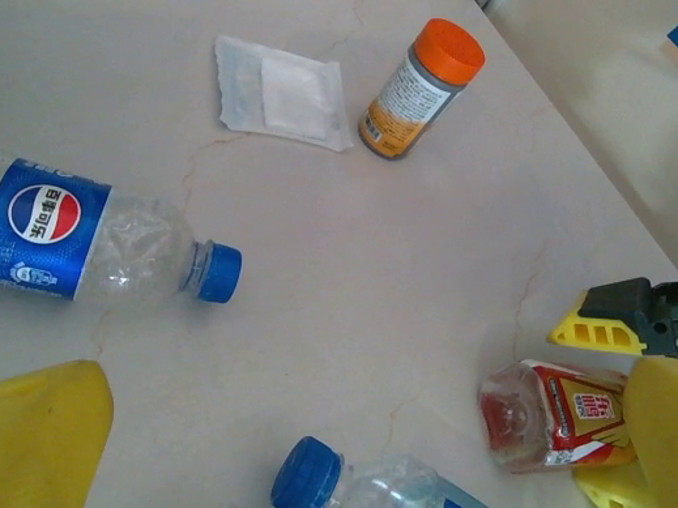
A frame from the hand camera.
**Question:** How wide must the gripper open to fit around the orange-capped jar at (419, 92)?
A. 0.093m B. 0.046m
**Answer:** B

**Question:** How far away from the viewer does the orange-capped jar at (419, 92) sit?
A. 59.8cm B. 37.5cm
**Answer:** B

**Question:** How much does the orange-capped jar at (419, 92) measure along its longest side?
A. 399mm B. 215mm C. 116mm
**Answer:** C

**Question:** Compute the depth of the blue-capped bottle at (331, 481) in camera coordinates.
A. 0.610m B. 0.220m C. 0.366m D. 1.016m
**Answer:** B

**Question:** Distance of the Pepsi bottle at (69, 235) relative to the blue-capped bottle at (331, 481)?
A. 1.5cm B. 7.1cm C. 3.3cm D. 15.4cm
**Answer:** D

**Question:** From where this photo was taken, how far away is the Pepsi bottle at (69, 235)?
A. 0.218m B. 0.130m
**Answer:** A

